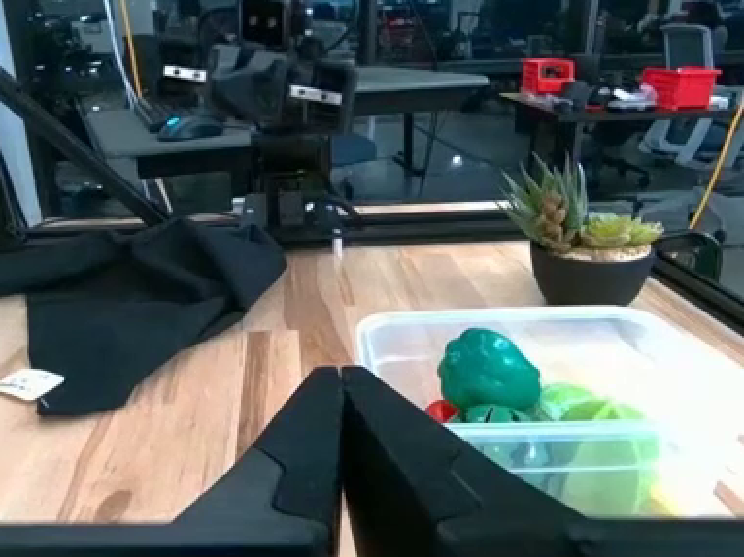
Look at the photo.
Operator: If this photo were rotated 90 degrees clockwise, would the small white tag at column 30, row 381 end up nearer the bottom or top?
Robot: top
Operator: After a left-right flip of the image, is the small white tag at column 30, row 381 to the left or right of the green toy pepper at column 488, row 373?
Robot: right
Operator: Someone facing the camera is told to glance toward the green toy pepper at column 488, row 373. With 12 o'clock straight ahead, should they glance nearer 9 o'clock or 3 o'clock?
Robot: 9 o'clock
